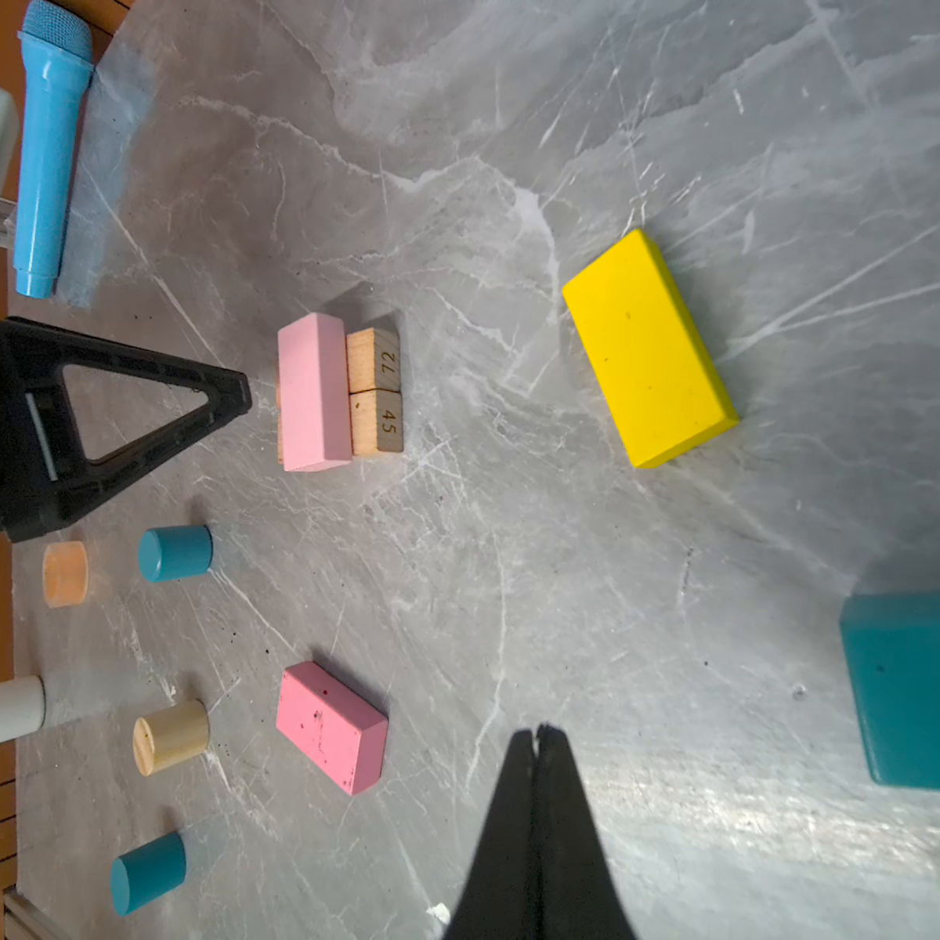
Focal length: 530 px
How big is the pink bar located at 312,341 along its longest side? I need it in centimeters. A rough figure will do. 6 centimeters
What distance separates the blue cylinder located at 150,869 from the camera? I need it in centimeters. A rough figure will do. 32 centimeters
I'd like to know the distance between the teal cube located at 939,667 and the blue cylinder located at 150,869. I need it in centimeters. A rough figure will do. 43 centimeters
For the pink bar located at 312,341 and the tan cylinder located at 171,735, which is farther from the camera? The tan cylinder
